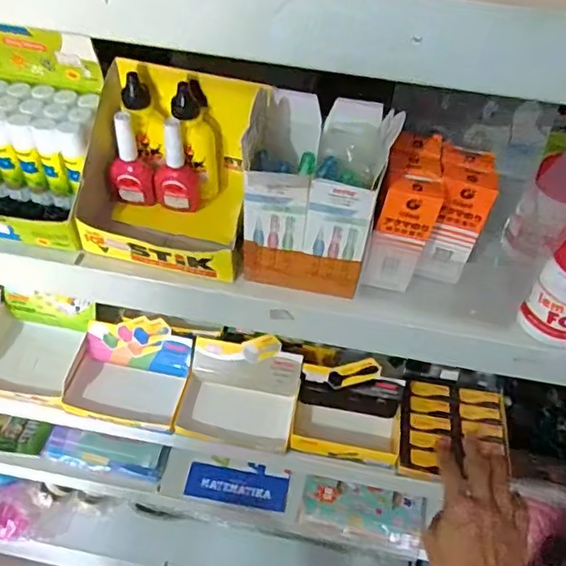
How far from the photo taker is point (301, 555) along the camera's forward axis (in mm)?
1122

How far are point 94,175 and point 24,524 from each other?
0.858m

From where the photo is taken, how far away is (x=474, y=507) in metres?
0.579

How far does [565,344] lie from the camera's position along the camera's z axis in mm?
449

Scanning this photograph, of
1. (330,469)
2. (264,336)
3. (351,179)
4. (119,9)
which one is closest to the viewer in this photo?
(119,9)

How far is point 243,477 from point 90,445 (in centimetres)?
24.6

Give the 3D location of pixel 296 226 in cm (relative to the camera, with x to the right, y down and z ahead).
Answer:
(1.0, -4.1, 42.5)

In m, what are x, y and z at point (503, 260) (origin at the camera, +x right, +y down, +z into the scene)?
(0.186, -0.019, 0.491)

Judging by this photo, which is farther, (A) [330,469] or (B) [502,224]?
(A) [330,469]

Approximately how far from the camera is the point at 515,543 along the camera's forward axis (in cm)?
56.9

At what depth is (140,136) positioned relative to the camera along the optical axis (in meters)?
0.492

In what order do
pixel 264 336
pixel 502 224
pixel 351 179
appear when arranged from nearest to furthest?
pixel 351 179
pixel 502 224
pixel 264 336

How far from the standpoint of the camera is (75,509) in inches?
43.52

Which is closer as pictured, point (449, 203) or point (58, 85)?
point (449, 203)

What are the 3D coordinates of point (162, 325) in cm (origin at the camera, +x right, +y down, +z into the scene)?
(-15.0, 5.3, 72.4)

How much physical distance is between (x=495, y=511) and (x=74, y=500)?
2.697 ft

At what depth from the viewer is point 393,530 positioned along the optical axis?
0.871 m

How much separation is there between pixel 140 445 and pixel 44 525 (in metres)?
0.342

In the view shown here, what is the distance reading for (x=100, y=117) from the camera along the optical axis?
0.477m

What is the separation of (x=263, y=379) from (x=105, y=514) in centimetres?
61.4

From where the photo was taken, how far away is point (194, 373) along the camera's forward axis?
2.400 feet

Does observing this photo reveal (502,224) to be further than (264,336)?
No

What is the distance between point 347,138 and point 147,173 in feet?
0.595
